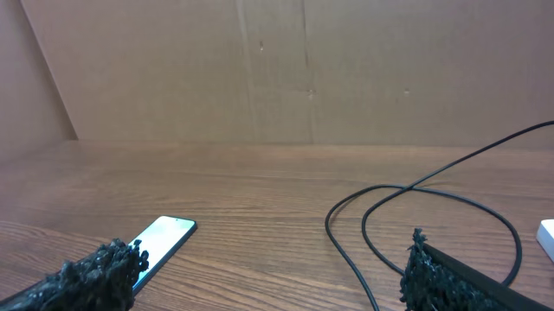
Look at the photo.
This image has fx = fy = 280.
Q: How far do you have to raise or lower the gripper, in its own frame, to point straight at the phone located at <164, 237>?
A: Move 20.5 cm down.
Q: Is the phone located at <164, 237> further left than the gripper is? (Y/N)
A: Y
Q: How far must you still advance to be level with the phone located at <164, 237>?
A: About 24.4 cm, forward only.
